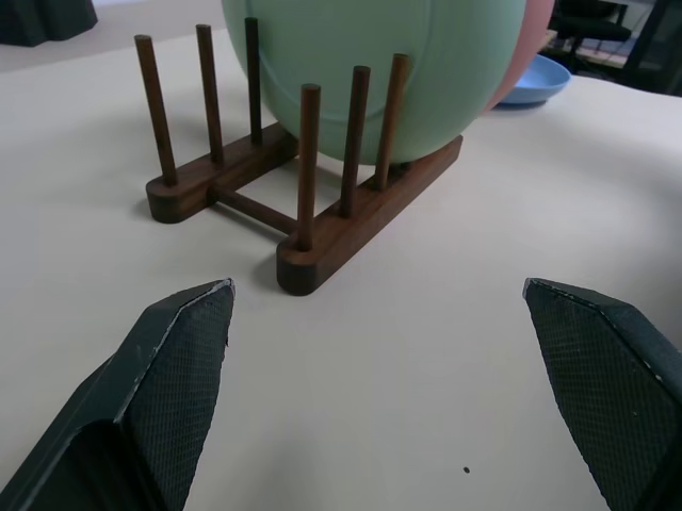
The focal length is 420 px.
Between the spot at pixel (281, 105) and the spot at pixel (153, 111), the lens is nearest to the spot at pixel (153, 111).
The camera is separated from the spot at pixel (205, 158) by 27.5 centimeters.
distance from the spot at pixel (205, 158) to the spot at pixel (236, 169) is roughly 2.1 centimeters
